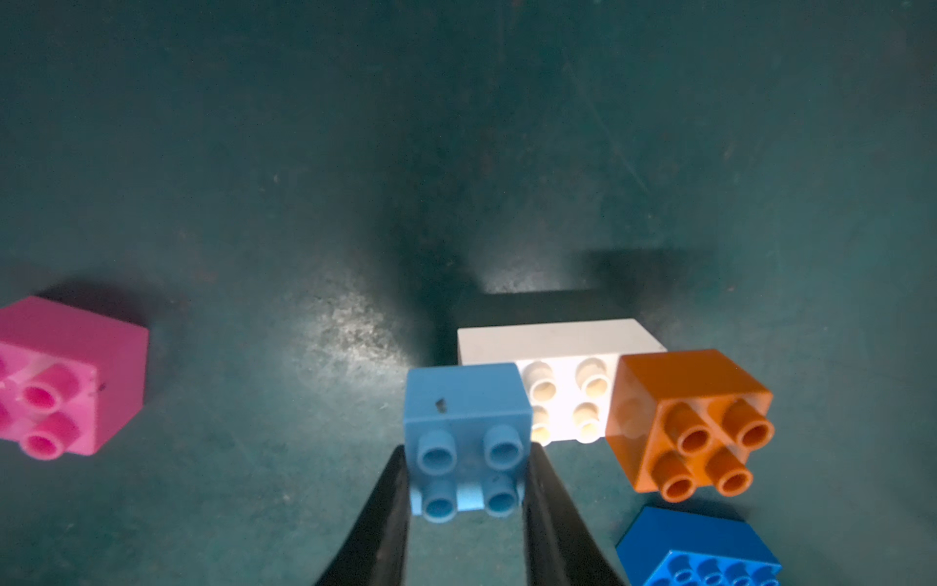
Rotate the picture 90 degrees clockwise: which edge, top or bottom, is the pink square brick at column 83, row 401 now closer to? Top
Was the camera aimed too far left to have the pink square brick at column 83, row 401 centred? No
